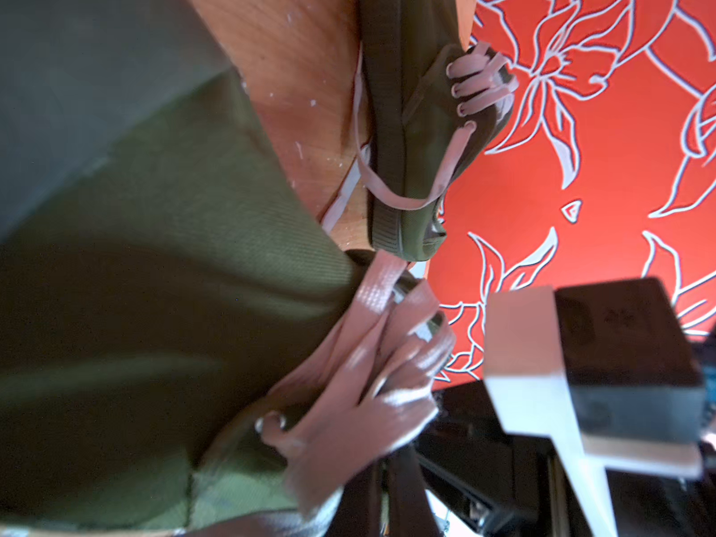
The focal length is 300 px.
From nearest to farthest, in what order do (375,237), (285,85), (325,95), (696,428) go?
(696,428), (285,85), (325,95), (375,237)

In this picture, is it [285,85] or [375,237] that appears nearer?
[285,85]

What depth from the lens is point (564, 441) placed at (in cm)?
9.4

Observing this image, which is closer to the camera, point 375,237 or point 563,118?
point 375,237

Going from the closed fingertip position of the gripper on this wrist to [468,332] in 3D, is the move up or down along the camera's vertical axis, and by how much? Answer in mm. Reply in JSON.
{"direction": "down", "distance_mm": 97}

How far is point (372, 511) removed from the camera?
0.062m

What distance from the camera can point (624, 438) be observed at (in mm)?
85

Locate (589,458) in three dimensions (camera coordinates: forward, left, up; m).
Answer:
(0.091, -0.074, -0.056)

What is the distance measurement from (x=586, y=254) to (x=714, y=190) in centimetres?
21.6

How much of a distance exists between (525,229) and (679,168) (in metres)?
0.269

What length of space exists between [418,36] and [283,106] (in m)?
0.094

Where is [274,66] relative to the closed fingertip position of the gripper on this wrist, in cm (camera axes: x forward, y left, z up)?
(4.1, 4.6, 13.3)

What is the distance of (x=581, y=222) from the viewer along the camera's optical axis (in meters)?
0.566

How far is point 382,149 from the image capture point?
22.7 cm

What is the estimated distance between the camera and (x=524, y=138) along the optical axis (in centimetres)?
58.2

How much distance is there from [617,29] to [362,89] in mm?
610

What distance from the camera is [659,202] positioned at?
0.506 meters

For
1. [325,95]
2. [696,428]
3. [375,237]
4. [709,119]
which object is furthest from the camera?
[709,119]

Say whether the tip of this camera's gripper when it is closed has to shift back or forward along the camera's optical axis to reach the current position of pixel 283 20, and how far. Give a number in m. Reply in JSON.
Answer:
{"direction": "forward", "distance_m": 0.039}

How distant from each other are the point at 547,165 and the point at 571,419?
2.062ft

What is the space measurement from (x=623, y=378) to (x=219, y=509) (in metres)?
0.124

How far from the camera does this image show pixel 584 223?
56.4cm

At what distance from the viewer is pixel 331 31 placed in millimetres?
167

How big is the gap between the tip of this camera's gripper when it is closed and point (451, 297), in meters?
0.655

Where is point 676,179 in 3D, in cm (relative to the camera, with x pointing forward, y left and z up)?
(48.9, -57.6, 15.1)

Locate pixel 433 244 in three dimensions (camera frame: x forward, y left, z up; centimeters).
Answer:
(28.9, -7.5, 2.3)

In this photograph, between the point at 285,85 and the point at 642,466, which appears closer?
the point at 642,466
